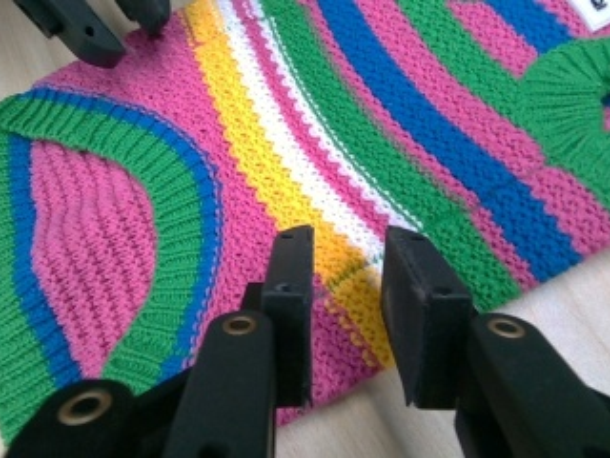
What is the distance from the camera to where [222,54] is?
16.3 cm

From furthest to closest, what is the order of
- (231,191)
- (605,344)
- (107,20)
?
1. (107,20)
2. (231,191)
3. (605,344)

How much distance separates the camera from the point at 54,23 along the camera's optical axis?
0.136 m

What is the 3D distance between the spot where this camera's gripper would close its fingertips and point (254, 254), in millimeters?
29

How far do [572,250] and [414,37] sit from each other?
3.68 inches

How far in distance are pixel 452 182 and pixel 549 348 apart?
78 millimetres

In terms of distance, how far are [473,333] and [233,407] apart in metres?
0.040

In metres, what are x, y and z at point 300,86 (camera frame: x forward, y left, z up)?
(0.153, 0.002, 0.053)

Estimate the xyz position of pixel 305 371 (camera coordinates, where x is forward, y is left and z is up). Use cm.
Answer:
(7.5, 0.0, -2.6)

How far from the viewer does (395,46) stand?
154 millimetres

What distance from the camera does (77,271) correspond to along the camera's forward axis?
0.451 ft

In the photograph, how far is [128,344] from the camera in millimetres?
127

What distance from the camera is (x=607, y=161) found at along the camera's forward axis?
0.128 meters

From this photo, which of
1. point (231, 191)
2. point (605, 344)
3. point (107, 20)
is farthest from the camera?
point (107, 20)

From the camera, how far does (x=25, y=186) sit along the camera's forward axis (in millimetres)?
155

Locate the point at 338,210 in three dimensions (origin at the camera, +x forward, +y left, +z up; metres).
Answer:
(0.133, -0.011, 0.006)

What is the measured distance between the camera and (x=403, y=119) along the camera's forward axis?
0.143 metres

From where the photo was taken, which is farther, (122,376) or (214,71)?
(214,71)

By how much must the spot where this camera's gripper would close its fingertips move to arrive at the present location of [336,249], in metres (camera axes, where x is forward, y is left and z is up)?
(0.017, -0.001, 0.000)

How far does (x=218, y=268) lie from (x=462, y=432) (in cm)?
8.5

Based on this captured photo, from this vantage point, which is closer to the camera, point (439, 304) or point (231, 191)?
point (439, 304)

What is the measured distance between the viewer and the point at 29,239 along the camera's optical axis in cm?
14.5

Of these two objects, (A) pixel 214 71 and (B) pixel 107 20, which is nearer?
(A) pixel 214 71

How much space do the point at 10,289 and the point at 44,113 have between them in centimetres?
7.1

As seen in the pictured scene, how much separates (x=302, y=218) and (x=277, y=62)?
6.6 cm

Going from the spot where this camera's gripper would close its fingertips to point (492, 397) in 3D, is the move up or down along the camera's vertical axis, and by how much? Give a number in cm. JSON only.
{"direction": "down", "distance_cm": 1.7}

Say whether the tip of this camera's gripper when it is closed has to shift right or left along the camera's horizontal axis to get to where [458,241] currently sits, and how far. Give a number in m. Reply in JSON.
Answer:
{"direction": "right", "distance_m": 0.038}
